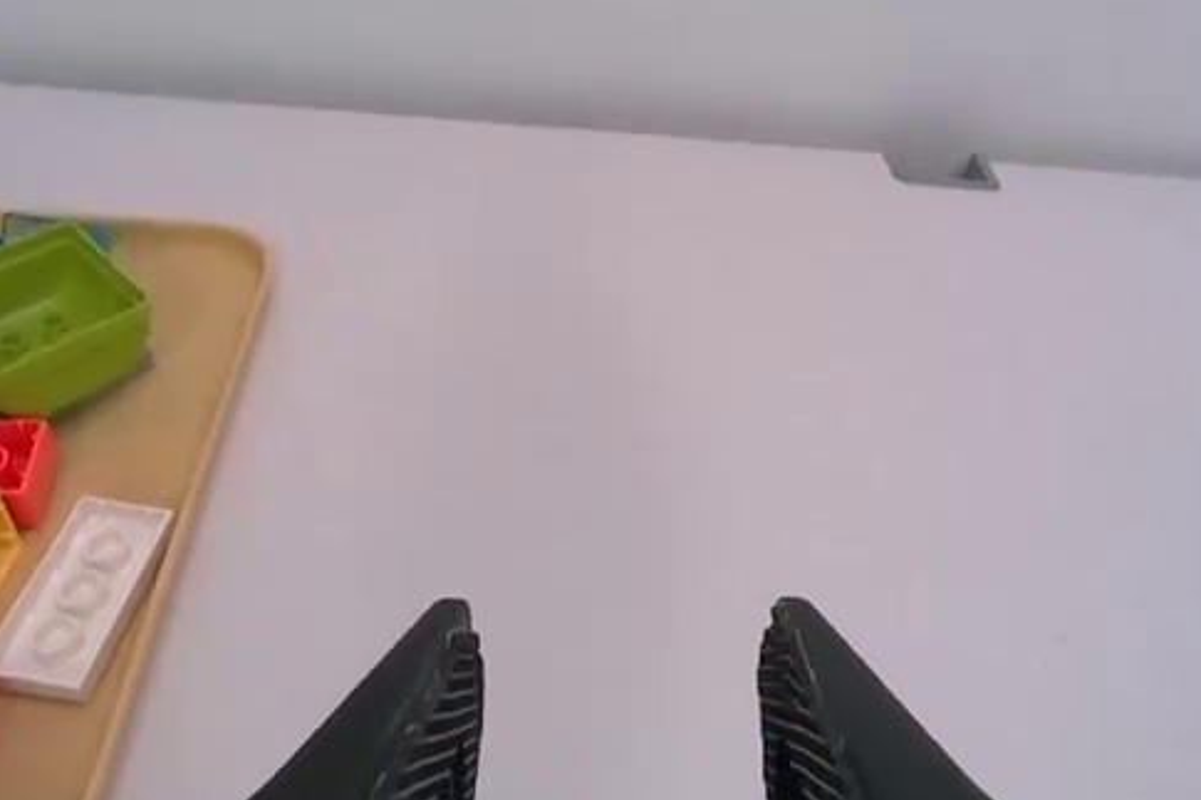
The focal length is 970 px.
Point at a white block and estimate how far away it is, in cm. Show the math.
Location: (78, 600)
Edges: (24, 693), (140, 506)
Size in pixels = sqrt((140 - 24)^2 + (693 - 506)^2) = 220 px
Physical size ≈ 6.6 cm
Distance = focal length * physical size / size in pixels = 970 * 6.6 / 220 = 29.1 cm
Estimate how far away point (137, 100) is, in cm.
53.4
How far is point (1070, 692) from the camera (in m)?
0.334
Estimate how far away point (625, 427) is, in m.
0.400
